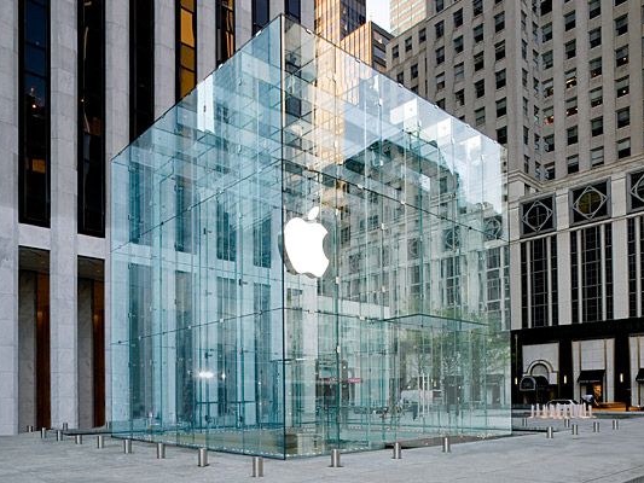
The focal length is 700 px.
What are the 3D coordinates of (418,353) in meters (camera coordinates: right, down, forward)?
(2.90, 3.35, 21.11)

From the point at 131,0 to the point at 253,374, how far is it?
26.6 metres

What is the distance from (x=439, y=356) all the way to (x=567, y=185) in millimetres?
48320

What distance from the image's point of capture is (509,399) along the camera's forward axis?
2424 centimetres

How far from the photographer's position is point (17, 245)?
30988mm

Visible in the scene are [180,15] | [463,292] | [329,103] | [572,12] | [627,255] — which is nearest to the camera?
[329,103]

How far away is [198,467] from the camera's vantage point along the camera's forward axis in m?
15.5

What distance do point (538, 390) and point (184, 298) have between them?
52821 millimetres

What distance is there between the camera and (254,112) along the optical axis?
733 inches

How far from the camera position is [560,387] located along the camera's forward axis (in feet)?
213

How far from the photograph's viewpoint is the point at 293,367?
1692cm

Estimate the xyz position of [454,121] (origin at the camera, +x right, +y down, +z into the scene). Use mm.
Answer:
(4466, -4041, 23660)

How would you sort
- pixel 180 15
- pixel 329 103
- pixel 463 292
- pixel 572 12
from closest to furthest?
pixel 329 103 → pixel 463 292 → pixel 180 15 → pixel 572 12

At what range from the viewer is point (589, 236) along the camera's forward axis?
63.0m

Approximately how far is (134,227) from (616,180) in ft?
158

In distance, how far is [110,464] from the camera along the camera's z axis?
16.4 metres

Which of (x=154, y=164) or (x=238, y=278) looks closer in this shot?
(x=238, y=278)

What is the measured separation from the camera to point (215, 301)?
66.4 feet

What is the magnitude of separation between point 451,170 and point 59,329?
63.8 ft

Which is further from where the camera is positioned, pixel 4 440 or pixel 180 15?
pixel 180 15

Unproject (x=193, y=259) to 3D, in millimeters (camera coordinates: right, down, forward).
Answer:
(-3920, 536, 21528)

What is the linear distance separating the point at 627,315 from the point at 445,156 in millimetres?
43216
